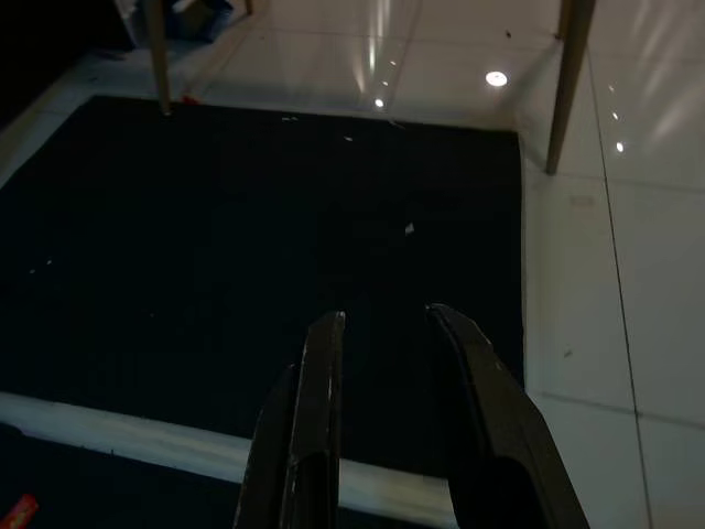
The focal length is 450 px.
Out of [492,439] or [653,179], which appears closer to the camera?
[492,439]

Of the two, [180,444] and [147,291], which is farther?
[147,291]

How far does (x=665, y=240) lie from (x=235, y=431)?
92.7 centimetres

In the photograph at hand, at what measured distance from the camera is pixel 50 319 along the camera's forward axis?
90.9cm

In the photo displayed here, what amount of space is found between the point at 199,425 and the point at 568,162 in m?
0.987

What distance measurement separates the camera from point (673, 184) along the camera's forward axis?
1032 mm

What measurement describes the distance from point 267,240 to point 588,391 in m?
0.684

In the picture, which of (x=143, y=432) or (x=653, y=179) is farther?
(x=653, y=179)

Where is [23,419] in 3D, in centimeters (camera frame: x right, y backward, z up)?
(-58.0, -79.8, -28.0)

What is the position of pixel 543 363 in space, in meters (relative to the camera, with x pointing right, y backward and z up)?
(0.342, -0.817, -0.186)

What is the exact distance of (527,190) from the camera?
3.436 feet

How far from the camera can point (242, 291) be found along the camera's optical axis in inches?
36.04

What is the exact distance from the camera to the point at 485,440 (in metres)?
0.068

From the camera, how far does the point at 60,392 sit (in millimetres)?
822

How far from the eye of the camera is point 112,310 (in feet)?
2.988

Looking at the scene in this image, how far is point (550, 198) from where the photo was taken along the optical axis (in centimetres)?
102.8

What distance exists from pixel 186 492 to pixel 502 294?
65.6cm
